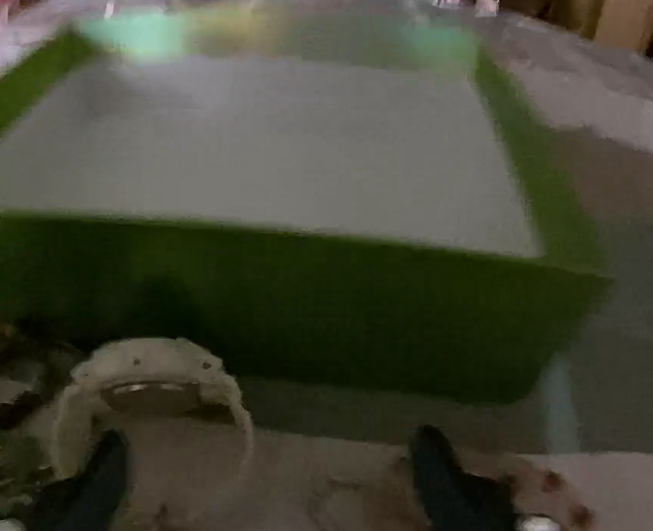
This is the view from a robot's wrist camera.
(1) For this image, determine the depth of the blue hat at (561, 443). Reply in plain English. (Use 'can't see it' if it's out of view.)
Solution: can't see it
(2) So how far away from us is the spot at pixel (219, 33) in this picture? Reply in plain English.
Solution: It's 10.8 inches away.
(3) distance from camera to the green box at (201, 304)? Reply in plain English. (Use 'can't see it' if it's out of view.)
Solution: Looks like 5.7 inches.
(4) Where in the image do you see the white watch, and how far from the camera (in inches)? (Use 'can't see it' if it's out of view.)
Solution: (163, 397), 6.2 inches
